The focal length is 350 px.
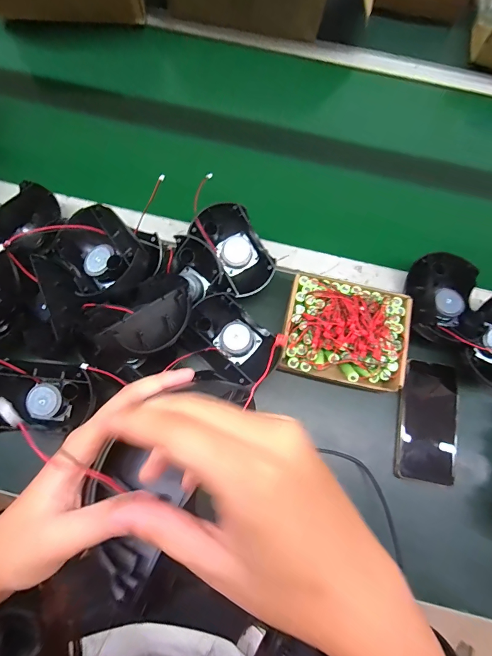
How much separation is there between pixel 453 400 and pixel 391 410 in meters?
0.086

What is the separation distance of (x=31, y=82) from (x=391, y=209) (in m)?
0.893

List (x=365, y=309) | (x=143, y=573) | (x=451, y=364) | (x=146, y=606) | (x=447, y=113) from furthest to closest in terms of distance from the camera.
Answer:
1. (x=447, y=113)
2. (x=451, y=364)
3. (x=365, y=309)
4. (x=146, y=606)
5. (x=143, y=573)

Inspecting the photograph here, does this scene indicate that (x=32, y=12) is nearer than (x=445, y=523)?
No

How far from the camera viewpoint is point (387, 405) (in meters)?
0.500

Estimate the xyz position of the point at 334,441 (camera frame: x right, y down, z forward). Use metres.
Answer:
(0.123, 0.158, 0.488)

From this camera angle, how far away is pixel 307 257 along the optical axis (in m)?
0.560

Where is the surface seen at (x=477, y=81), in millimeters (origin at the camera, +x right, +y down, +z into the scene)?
(457, -487, 692)

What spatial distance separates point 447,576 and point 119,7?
3.511ft

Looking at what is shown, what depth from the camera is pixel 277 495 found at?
0.125m

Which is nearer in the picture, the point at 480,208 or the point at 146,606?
the point at 146,606

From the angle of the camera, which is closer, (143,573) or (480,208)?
(143,573)

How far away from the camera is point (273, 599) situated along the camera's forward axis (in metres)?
0.127

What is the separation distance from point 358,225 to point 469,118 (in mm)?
307

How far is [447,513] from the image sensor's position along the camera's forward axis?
0.473 metres

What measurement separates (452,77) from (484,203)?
323mm

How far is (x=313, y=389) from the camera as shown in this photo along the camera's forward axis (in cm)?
50.7

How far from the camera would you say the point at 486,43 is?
63.0 cm

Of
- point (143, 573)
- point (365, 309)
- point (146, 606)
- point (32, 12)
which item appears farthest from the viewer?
point (32, 12)

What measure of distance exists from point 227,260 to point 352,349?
214mm

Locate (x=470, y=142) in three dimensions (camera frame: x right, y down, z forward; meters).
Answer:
(0.506, -0.417, 0.789)

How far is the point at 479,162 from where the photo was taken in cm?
81.5

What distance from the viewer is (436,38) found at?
0.724m
